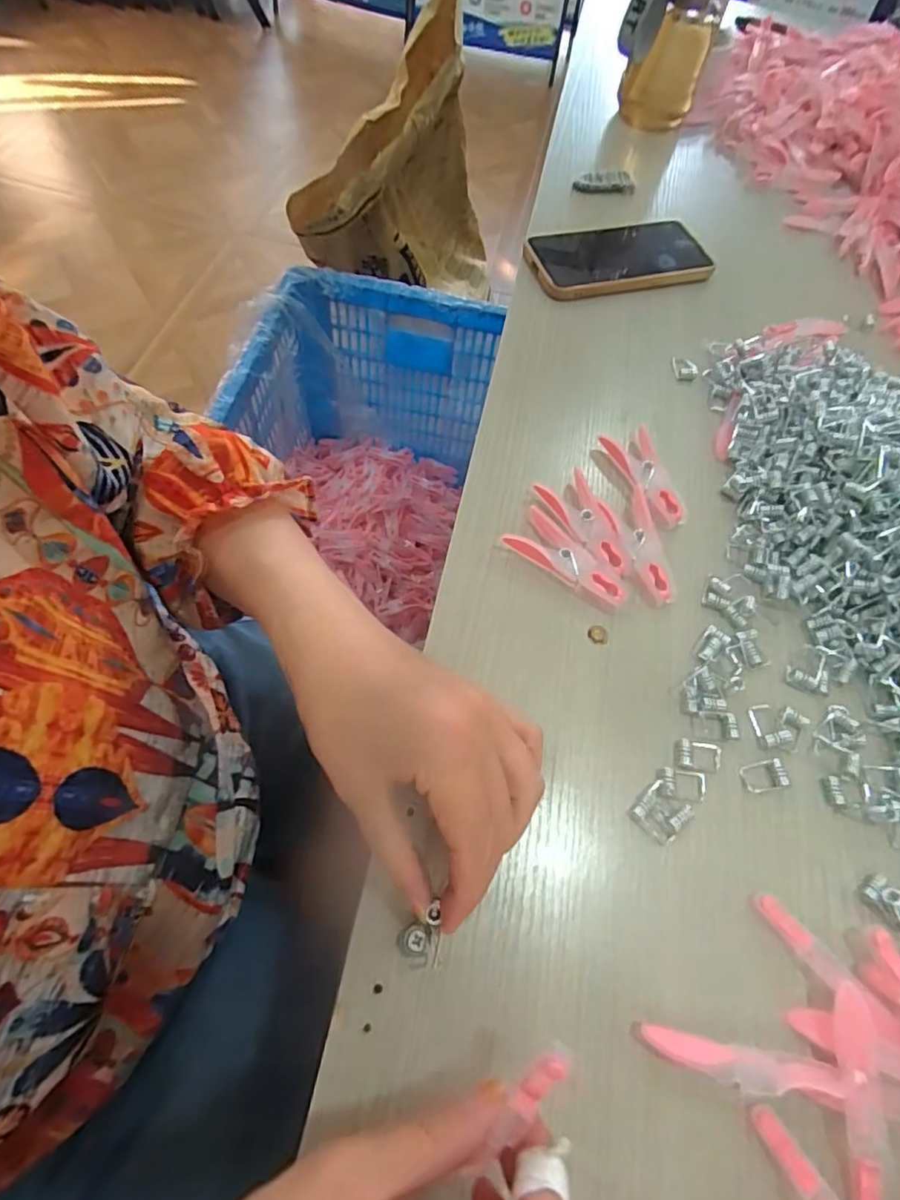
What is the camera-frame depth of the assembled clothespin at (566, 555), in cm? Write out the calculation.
Edge pixels: (527, 513), (624, 600)
Actual size across the view ≈ 7.8 cm
Size in pixels = √((624 − 527)² + (600 − 513)²) = 130 px
Focal length ≈ 570 px
Distance from the camera = focal length × actual size ÷ size in pixels = 570 × 7.8 ÷ 130 = 34.2 cm
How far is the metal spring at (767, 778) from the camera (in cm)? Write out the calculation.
Edge pixels: (741, 782), (786, 770)
Actual size across the view ≈ 2.4 cm
Size in pixels = √((786 − 741)² + (782 − 770)²) = 47 px
Distance from the camera = focal length × actual size ÷ size in pixels = 570 × 2.4 ÷ 47 = 29.1 cm
